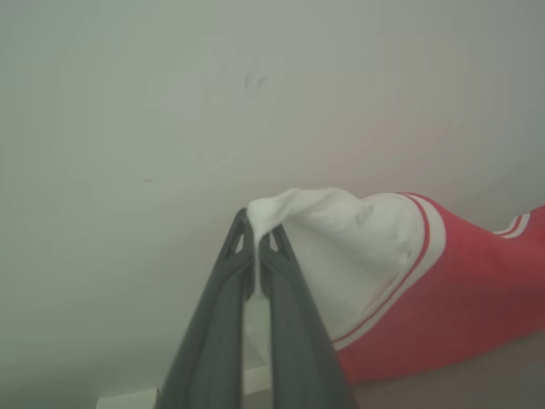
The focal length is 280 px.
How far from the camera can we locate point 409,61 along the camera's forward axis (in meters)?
0.264

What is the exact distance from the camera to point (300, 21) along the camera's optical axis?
23.4 centimetres

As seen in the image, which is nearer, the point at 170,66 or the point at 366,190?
the point at 170,66

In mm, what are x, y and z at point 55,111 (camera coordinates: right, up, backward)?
(-178, 76, -217)

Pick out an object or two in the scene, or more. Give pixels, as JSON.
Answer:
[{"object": "garment", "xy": [474, 284]}]

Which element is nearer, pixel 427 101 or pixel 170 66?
pixel 170 66

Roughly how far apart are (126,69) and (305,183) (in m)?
0.194

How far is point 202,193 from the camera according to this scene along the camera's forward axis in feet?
0.905

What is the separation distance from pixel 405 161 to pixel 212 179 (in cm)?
21.4

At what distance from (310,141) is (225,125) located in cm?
8.5

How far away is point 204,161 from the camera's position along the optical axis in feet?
0.867

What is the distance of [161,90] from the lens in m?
0.233

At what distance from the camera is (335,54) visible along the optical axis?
0.824 ft

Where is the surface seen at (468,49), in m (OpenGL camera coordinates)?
(0.196, 0.155, -0.268)

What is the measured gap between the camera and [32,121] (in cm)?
21.4

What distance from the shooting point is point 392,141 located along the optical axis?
11.80 inches

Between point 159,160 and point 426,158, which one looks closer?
point 159,160

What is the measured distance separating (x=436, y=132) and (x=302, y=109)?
6.24 inches
